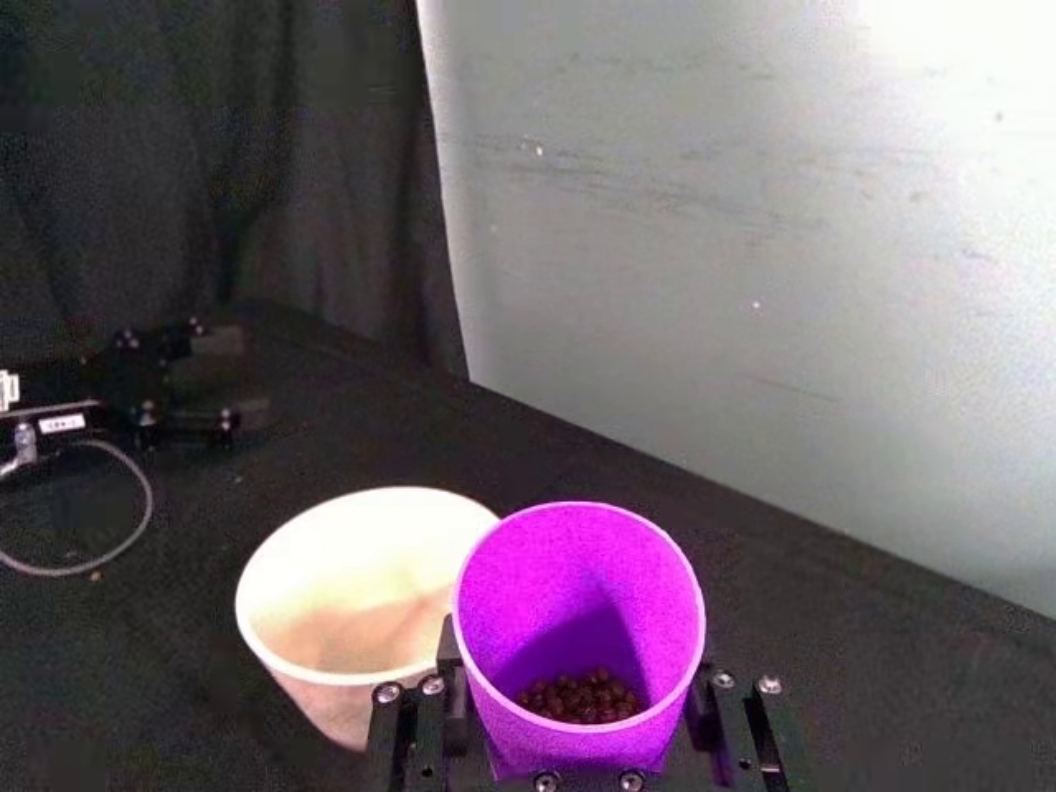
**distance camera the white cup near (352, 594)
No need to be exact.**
~0.37 m

